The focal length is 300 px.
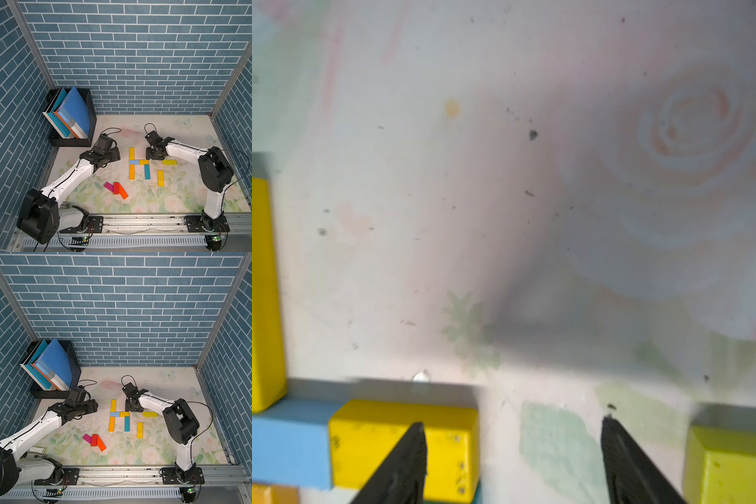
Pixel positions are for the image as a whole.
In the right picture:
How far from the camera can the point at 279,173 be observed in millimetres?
130

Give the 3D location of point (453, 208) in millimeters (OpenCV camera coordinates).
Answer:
(-20, -16, 121)

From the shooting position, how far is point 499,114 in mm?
115

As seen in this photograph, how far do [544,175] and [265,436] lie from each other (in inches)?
6.03

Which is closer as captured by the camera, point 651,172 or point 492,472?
point 651,172

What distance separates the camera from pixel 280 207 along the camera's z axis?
13.1cm

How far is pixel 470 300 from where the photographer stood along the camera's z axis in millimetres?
124

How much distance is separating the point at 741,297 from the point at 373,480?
12.9cm

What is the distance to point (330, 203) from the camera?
128mm

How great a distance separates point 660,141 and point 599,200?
2.8cm

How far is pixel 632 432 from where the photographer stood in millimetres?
121

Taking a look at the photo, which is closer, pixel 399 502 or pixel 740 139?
pixel 399 502

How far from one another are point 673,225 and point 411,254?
102 mm

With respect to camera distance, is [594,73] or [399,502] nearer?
[399,502]

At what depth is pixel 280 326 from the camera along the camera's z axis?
13.5cm

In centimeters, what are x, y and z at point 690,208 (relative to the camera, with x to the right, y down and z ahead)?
(6.8, -1.4, 11.0)

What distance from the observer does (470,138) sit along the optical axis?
0.118 metres
